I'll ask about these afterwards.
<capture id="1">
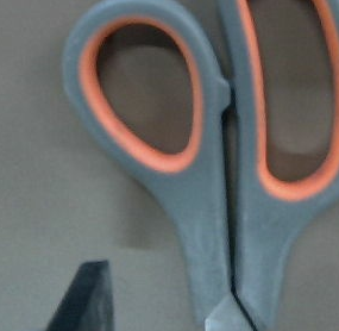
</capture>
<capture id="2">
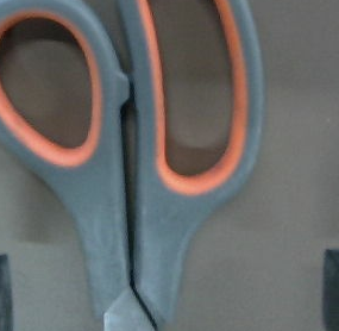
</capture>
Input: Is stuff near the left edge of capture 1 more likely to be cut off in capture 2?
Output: Yes.
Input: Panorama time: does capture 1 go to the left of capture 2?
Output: Yes.
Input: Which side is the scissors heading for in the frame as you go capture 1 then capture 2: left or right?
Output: Left.
